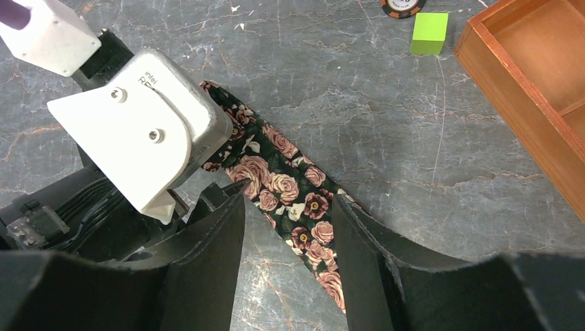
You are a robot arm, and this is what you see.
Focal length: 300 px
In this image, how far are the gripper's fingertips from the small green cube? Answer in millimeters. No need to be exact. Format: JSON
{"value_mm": 193}

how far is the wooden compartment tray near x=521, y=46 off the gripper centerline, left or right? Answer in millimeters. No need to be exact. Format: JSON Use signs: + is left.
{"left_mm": -189}

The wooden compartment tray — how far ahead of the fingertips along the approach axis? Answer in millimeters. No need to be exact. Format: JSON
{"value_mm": 147}

